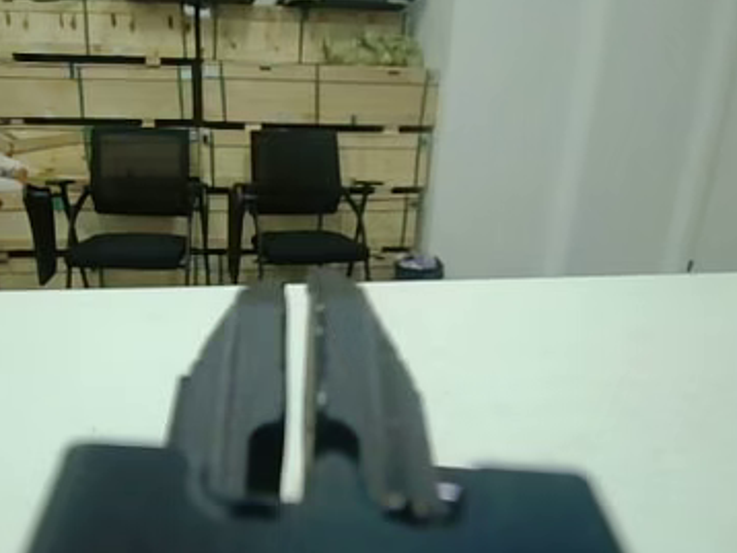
[request] Which is closer: the point at (534, 309), the point at (501, 401)? Use a full sentence.
[reply] Of the point at (534, 309) and the point at (501, 401), nearest the camera position is the point at (501, 401).
[request] What's the distance to the point at (536, 91) from the camera position? Use a full sentence.
[reply] The point at (536, 91) appears at a camera distance of 10.1 feet.
[request] Compute the depth of the point at (390, 66) in camera coordinates. Use a full sentence.
[reply] The point at (390, 66) has a depth from the camera of 11.0 feet.
